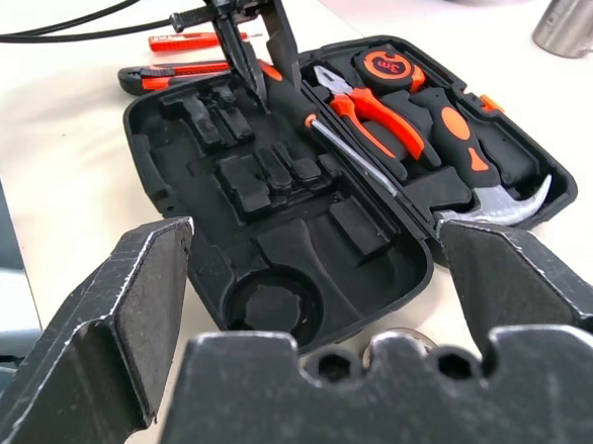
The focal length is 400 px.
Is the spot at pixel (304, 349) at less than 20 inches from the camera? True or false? True
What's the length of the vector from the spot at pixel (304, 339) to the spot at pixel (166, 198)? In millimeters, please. Around 131 millimeters
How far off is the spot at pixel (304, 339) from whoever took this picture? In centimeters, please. Around 22.2 centimeters
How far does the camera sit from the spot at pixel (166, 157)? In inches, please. Around 12.2 inches
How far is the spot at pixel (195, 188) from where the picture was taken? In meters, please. Around 0.296 meters
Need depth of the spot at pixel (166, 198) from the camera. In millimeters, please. Around 270 millimeters
